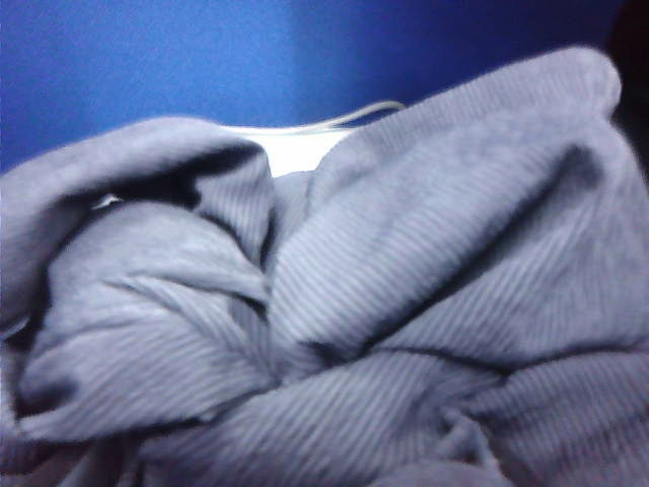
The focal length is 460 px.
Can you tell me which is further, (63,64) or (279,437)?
(63,64)

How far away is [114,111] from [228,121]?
7.6 cm

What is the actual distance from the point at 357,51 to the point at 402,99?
0.167ft

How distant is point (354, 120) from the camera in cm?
32.8

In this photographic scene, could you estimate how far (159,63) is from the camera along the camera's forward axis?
30.1cm

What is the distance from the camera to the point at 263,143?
284 mm

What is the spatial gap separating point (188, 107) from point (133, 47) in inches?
1.92

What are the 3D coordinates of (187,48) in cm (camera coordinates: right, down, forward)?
(-9.4, -12.6, 29.7)

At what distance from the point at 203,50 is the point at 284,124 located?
2.94 inches

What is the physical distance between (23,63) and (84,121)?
48 mm

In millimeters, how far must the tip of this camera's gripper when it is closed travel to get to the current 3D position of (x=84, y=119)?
301

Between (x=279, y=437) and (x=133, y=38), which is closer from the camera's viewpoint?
(x=279, y=437)

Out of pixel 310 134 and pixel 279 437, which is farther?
pixel 310 134

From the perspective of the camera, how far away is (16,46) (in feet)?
0.917

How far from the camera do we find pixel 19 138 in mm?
317

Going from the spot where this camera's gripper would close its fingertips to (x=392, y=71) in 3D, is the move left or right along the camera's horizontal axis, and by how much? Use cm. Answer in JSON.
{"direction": "right", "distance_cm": 5.2}

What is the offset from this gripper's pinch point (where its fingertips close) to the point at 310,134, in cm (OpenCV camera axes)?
(-0.5, -10.8, 19.6)

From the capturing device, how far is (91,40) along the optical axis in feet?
0.935

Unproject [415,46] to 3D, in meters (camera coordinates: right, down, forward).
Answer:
(0.057, -0.137, 0.319)

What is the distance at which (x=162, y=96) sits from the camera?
1.035ft

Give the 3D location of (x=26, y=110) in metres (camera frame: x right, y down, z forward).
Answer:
(-0.203, -0.089, 0.306)

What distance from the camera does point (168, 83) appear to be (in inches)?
12.21

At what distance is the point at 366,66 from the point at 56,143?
225mm

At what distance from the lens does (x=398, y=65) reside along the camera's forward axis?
32.6cm
